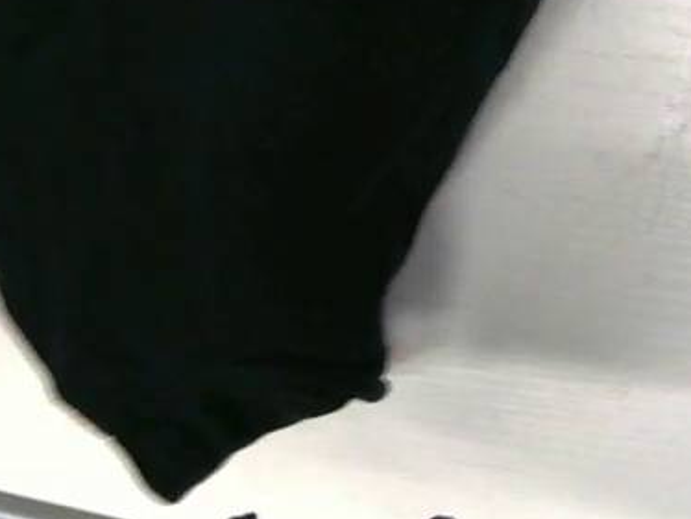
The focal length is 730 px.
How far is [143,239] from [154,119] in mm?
33

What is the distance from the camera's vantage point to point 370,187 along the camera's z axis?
165 millimetres

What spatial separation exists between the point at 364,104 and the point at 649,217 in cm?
7.2

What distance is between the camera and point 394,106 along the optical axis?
150 millimetres

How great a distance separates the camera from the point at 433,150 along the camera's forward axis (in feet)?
0.527

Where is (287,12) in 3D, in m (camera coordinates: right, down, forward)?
(-0.011, -0.048, 0.139)

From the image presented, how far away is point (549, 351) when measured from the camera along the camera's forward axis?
20.9cm

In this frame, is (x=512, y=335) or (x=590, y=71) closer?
(x=590, y=71)

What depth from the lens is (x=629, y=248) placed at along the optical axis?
0.175 metres

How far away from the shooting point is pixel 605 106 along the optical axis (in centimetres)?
15.0

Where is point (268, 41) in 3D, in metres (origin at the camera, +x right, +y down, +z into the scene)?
(-0.015, -0.043, 0.143)

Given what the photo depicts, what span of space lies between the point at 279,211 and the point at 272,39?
0.130ft

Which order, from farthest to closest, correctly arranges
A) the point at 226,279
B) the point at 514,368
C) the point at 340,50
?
the point at 514,368, the point at 226,279, the point at 340,50

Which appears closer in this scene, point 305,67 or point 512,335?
point 305,67

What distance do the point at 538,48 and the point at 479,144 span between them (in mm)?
27

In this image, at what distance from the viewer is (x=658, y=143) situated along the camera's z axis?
0.153m

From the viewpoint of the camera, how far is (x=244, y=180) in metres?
0.162
